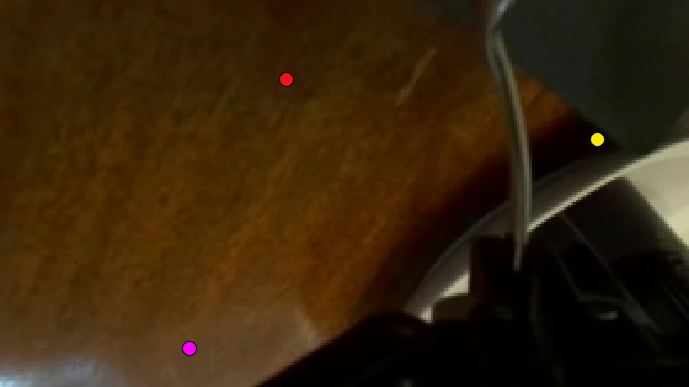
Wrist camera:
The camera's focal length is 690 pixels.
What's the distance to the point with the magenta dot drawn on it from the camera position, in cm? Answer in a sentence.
The depth is 24.4 centimeters.
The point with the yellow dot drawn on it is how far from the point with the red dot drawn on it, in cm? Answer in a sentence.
I'd say 14.4 centimeters.
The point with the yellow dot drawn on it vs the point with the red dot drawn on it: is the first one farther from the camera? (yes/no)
Yes.
